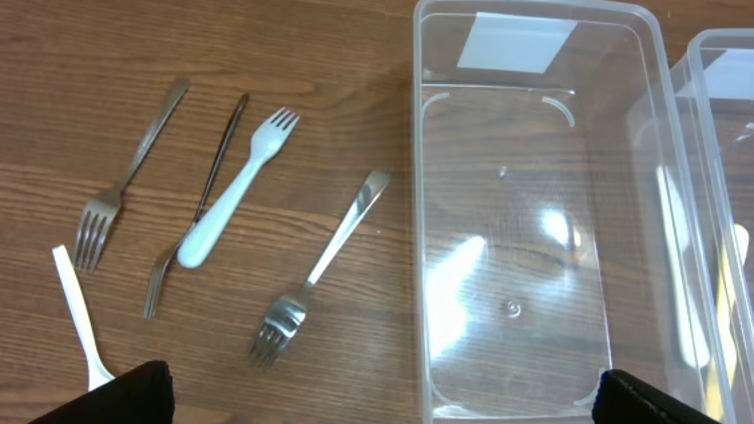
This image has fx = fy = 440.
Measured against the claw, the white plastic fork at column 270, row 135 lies left.
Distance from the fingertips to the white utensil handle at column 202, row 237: 290 millimetres.
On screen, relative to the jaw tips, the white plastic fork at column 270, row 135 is higher.
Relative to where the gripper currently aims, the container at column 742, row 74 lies 305 millimetres to the right and 30 millimetres up.
